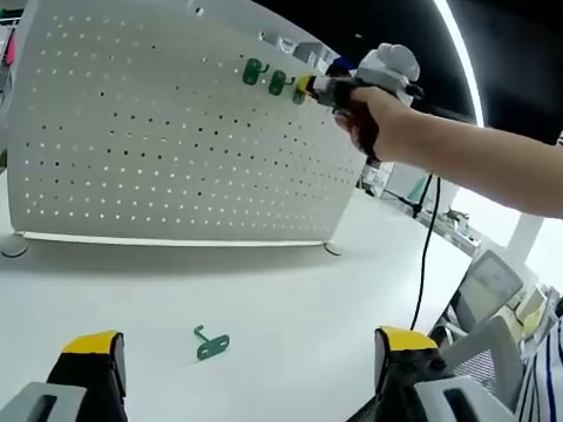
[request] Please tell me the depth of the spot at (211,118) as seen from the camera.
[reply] 34.4 centimetres
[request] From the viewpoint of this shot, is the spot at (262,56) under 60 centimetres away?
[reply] Yes
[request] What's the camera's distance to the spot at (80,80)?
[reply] 20.6 centimetres
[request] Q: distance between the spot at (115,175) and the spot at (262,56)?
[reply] 28.7 centimetres
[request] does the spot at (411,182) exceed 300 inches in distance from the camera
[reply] No
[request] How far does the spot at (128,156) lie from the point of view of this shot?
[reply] 29.5 centimetres
